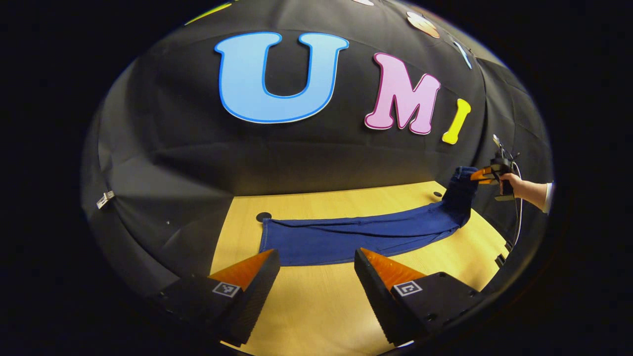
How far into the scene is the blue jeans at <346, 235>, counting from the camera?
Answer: Roughly 43.1 centimetres.
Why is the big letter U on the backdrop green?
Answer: It's light blue, not green.
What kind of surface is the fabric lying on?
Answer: It is lying on a light wood-coloured tabletop.
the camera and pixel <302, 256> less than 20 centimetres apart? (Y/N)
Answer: N
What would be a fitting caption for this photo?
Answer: Handling dark blue fabric with grippers
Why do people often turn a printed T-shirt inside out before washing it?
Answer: To protect the print
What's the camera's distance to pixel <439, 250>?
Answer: I'd estimate 33.6 centimetres.
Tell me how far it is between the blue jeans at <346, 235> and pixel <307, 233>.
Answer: About 11.4 centimetres, straight-line.
